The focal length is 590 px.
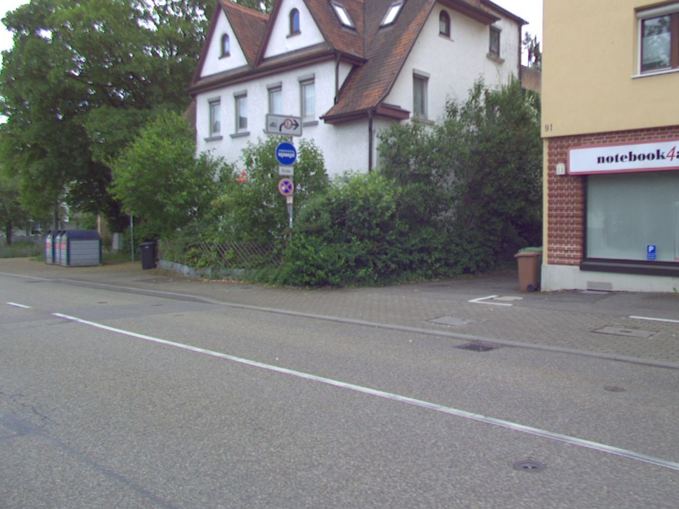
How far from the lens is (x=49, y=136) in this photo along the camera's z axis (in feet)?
98.1

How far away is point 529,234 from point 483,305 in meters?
11.2

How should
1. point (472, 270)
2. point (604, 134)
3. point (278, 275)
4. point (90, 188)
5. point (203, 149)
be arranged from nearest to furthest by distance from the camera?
point (604, 134)
point (278, 275)
point (472, 270)
point (203, 149)
point (90, 188)

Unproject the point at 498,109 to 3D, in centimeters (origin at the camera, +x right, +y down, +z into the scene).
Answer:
(499, -442, 1794)

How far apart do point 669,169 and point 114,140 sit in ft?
72.6

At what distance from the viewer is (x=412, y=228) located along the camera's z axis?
55.0ft

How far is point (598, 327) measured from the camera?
885 cm

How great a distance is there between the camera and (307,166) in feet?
52.1

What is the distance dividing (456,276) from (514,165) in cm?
373

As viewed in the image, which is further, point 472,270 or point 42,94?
point 42,94

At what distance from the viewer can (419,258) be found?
17008 millimetres

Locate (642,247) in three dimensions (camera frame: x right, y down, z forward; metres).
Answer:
(6.35, -0.12, 11.80)

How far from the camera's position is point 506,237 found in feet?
64.0

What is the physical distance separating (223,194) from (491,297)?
33.7 ft

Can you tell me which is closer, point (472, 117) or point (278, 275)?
point (278, 275)

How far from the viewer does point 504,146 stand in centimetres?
1719

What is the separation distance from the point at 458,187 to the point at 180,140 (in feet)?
31.9

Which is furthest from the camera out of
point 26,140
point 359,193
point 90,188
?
point 90,188

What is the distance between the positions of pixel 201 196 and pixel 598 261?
13114 mm

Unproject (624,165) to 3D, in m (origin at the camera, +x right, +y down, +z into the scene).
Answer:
(5.96, -1.80, 11.76)

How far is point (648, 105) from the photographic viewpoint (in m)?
11.2

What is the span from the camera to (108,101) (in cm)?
3157
